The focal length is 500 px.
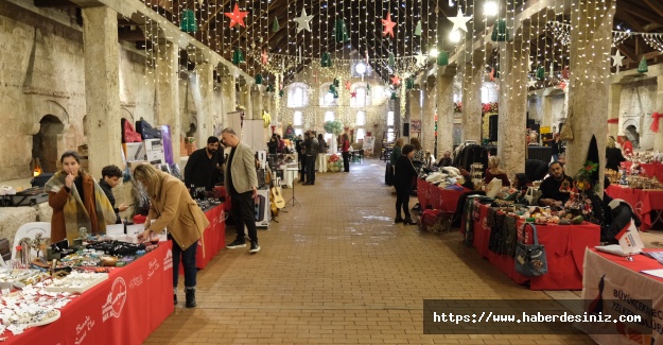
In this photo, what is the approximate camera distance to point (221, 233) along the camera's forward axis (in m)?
6.53

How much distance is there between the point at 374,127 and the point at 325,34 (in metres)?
7.50

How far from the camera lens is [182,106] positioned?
17469 mm

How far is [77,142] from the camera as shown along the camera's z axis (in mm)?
10641

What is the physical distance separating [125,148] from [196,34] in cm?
718

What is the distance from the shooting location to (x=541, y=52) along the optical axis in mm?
19578

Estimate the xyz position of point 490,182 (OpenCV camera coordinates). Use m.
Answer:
(2.32, 0.14, 7.32)

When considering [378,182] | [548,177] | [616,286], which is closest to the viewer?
[616,286]

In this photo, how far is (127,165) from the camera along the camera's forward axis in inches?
287

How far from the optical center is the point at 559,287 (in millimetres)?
4953

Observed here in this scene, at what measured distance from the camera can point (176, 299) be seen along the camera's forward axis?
175 inches

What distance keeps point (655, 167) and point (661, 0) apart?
13.9ft

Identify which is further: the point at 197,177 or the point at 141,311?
the point at 197,177

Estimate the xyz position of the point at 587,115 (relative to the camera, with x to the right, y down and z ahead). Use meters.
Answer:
(3.55, -0.80, 6.97)

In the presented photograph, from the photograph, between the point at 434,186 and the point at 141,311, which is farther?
the point at 434,186

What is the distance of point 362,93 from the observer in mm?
31922

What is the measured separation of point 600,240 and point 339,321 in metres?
2.98

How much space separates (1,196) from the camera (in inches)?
229

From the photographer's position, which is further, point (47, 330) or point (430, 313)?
point (430, 313)

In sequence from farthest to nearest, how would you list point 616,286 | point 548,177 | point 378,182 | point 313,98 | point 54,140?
1. point 313,98
2. point 378,182
3. point 54,140
4. point 548,177
5. point 616,286

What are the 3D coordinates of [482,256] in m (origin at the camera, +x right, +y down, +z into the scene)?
(1.87, 1.04, 6.23)

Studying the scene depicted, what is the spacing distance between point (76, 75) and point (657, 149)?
54.8ft

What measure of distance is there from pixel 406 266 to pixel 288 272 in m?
1.37
